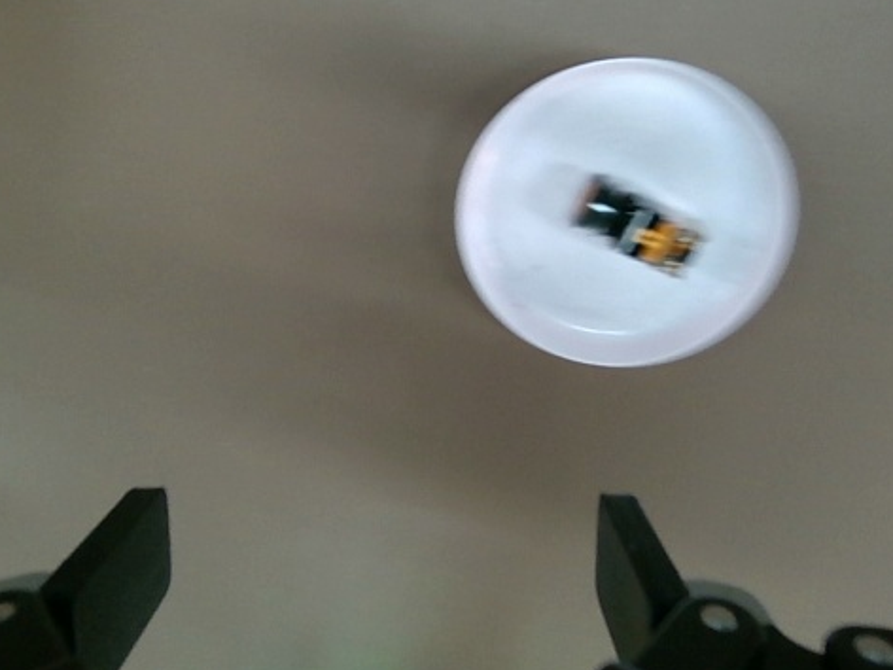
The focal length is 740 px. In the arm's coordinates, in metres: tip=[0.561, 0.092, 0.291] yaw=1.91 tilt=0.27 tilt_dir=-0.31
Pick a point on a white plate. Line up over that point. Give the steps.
White plate: at (663, 127)
Going straight down, the gripper lands at: (495, 188)
Offset right in the image: about 0.093 m
Offset up in the image: about 0.037 m
Image right, in the arm's axes = (cos(yaw), sin(yaw)) = (cos(1.91), sin(1.91)) = (-0.333, 0.943)
Image up, in the arm's axes = (-sin(yaw), cos(yaw)) = (-0.943, -0.333)
Move = offset right * image right + offset up * image up = 0.093 * (-0.333, 0.943) + 0.037 * (-0.943, -0.333) = (-0.066, 0.075) m
Goal = tip + move = (0.561, 0.092) + (-0.066, 0.075) = (0.495, 0.167) m
Distance to move = sqrt((-0.066)^2 + 0.075^2) = 0.100 m
Lined up already (within 0.02 m)? 0.100 >= 0.02, so no
